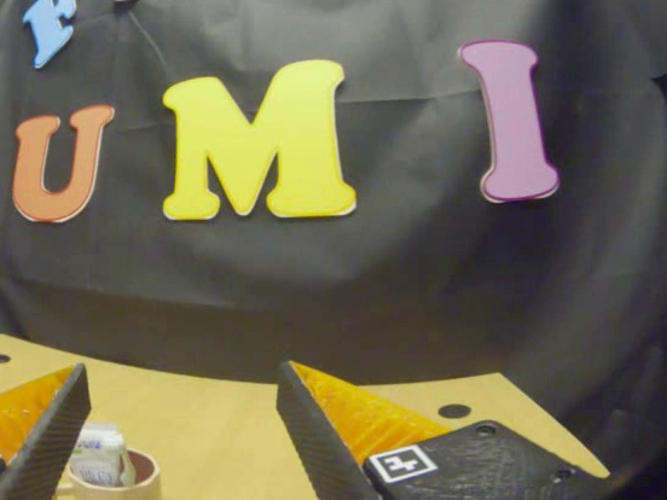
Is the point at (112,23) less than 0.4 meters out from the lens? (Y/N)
N
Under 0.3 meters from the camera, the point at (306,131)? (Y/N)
N
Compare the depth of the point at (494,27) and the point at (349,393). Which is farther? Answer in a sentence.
The point at (494,27) is the more distant one.
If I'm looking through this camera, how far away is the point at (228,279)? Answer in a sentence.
It's about 0.650 meters away.
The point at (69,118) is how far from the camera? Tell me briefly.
About 0.714 meters.
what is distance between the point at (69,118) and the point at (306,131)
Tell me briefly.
~0.589 meters
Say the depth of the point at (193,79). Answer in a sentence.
Its depth is about 0.674 meters.
